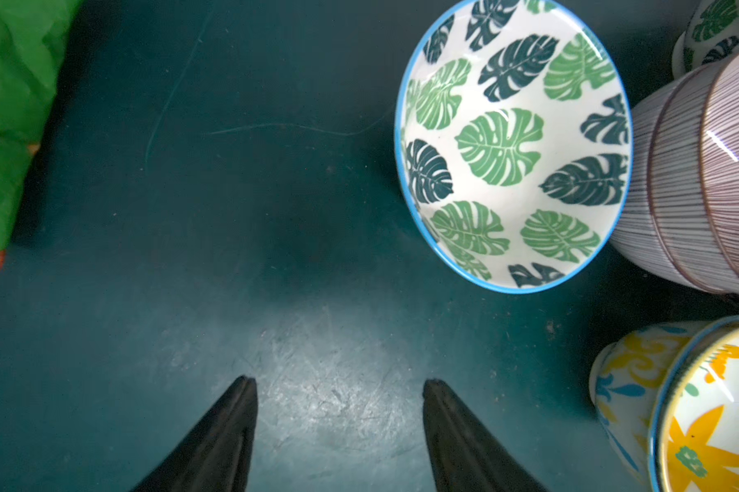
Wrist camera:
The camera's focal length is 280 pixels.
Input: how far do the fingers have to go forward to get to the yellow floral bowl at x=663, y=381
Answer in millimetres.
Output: 33
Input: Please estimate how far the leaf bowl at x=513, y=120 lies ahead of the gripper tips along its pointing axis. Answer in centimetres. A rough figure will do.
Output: 11
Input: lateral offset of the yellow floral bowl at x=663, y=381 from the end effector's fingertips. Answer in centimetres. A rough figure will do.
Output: right 17
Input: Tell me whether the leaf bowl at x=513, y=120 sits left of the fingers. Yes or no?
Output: no
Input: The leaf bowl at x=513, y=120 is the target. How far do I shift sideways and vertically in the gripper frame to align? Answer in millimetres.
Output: right 99 / up 73
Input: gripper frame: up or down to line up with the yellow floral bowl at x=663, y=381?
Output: down
